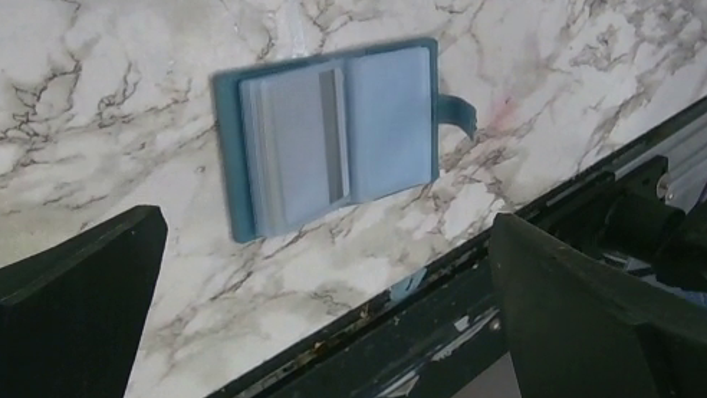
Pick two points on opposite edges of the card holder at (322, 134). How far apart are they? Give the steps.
True size ≈ 9.9 cm
Opposite edges: (332, 55), (358, 201)
Size in the image = √((358 − 332)² + (201 − 55)²) = 148 px
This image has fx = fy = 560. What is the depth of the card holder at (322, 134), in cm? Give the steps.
Depth = focal length × true size ÷ size in the image = 560 × 9.9 ÷ 148 = 37.5 cm
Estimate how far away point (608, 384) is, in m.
0.081
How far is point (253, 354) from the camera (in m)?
0.374
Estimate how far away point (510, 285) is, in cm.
13.0
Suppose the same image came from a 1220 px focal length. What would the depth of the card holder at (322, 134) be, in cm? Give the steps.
Depth = focal length × true size ÷ size in the image = 1220 × 9.9 ÷ 148 = 81.6 cm
